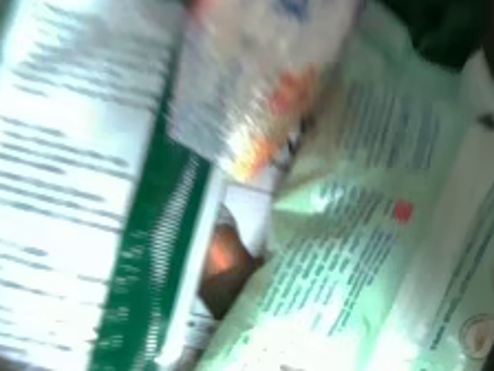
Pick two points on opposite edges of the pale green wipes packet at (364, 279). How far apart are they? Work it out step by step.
True size ≈ 6.8 cm
Opposite edges: (269, 233), (491, 341)
Size in the image = sqrt((491 - 269)^2 + (341 - 233)^2) = 247 px
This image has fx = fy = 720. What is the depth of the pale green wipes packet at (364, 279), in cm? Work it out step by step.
Depth = focal length * true size / size in the image = 720 * 6.8 / 247 = 19.8 cm
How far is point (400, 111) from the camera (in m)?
0.195
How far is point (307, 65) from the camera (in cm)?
14.3
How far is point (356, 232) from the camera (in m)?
0.187
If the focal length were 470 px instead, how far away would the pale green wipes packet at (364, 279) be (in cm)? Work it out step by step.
Depth = focal length * true size / size in the image = 470 * 6.8 / 247 = 12.9 cm
